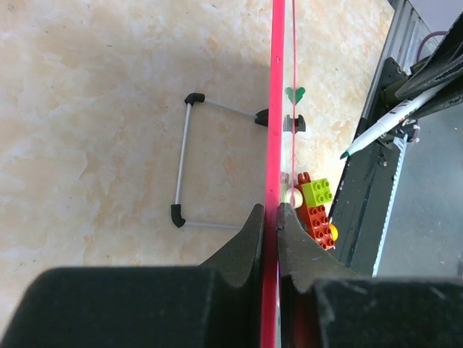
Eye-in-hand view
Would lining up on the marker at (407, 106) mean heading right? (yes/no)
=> yes
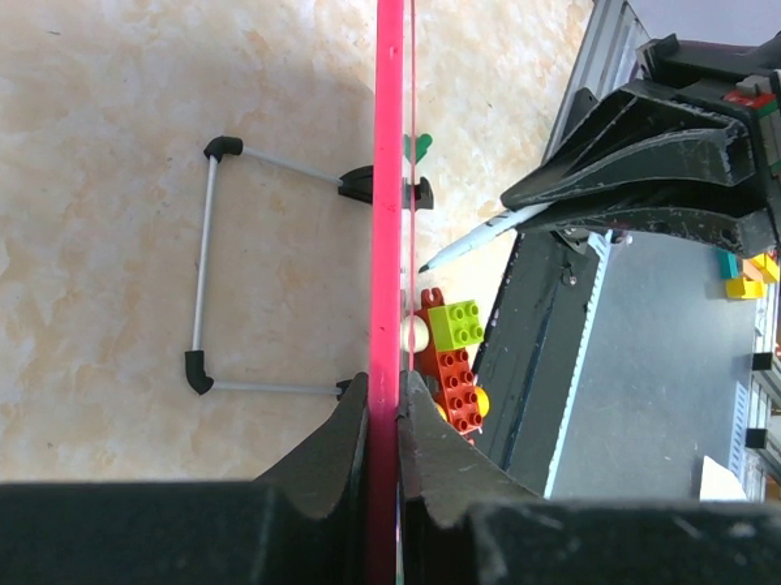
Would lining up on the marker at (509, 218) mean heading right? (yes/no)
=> yes
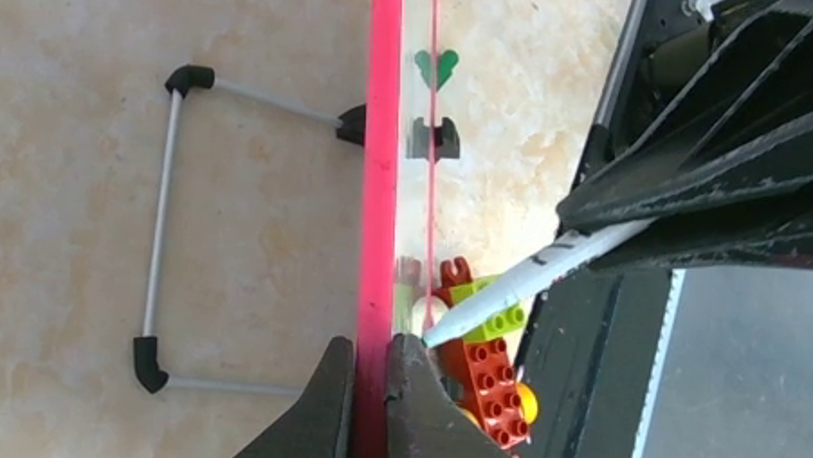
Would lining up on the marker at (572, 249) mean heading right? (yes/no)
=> yes
